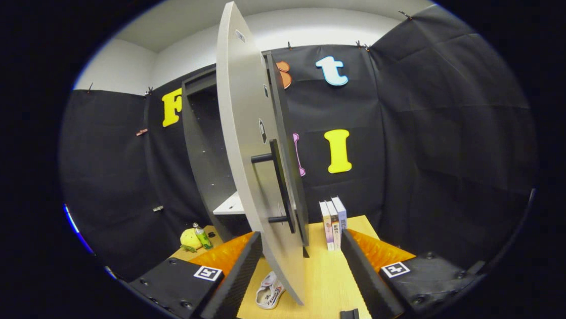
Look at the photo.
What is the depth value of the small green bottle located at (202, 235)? Maybe 76.8 centimeters.
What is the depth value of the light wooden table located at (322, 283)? Maybe 42.9 centimeters.
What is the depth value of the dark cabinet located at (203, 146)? Maybe 67.7 centimeters.
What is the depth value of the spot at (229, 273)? Maybe 7.2 centimeters.
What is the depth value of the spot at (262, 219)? Maybe 19.8 centimeters.
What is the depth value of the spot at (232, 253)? Maybe 9.9 centimeters.
